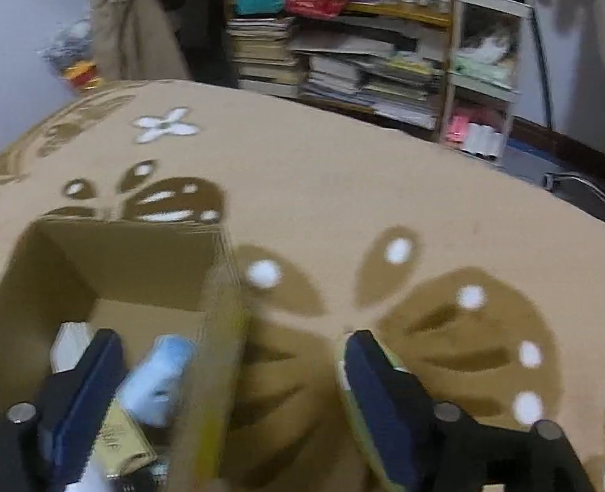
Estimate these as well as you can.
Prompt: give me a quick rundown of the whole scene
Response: A gripper with two dark fingers is over a tan patterned surface, with an open box holding a few items at the left. A green-edged object sits partly hidden behind the right finger. In the background there are shelves with stacks of papers or books and other odds and ends.

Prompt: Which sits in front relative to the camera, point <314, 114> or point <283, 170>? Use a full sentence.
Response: Looking at point <314, 114> and point <283, 170>, what sits nearer the lens is point <283, 170>.

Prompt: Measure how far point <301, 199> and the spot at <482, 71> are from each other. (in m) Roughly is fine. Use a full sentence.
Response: The Euclidean distance from point <301, 199> to the spot at <482, 71> measures 0.76 metres.

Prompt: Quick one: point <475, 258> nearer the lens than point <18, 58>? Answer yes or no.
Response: yes

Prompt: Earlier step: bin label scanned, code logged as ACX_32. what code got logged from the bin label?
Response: ACX_32

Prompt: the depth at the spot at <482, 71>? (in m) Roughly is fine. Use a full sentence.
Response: The spot at <482, 71> appears at a camera distance of 0.83 metres.

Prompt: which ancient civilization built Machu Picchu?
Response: the Inca

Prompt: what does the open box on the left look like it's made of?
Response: cardboard

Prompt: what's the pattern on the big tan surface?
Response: brown butterfly-like shapes with white spots

